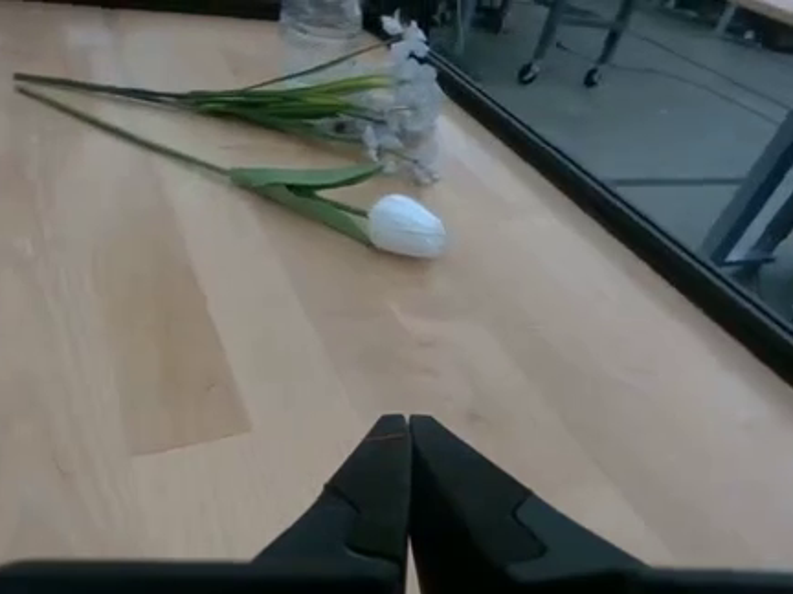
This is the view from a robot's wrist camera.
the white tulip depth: 34 cm
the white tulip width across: 4 cm
